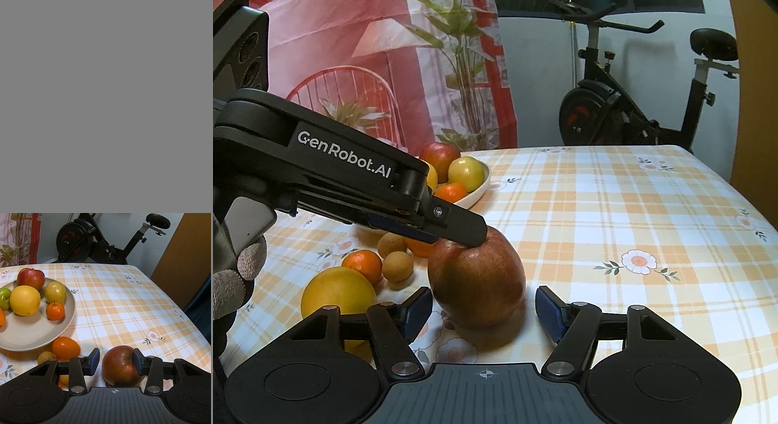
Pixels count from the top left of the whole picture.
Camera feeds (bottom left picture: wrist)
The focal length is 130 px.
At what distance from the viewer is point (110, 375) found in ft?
0.48

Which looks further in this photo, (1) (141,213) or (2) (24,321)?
(1) (141,213)

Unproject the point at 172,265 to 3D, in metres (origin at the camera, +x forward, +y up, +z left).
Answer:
(0.650, 0.319, -0.394)

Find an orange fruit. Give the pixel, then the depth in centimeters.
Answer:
(66, 348), 17.6 centimeters

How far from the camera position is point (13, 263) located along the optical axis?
64.4 cm

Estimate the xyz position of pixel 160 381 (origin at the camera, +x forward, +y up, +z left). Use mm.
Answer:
(63, -37, -31)

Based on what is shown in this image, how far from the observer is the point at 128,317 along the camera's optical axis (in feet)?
0.98

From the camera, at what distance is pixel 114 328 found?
0.866 ft

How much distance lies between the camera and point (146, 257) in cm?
120.1

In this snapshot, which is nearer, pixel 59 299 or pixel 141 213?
pixel 59 299

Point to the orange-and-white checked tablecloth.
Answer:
(135, 311)

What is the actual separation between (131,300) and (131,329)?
10.9 cm

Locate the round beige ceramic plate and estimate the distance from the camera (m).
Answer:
(26, 335), 0.195 m

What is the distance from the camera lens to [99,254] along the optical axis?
3.684 feet

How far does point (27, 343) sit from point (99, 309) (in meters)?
0.17

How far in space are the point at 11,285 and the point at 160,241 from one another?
1.30 m

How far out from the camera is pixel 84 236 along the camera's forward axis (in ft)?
3.38

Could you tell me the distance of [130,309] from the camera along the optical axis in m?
0.32

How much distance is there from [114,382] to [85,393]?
96mm

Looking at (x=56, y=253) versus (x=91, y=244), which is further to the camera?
(x=56, y=253)

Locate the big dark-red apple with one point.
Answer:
(121, 367)
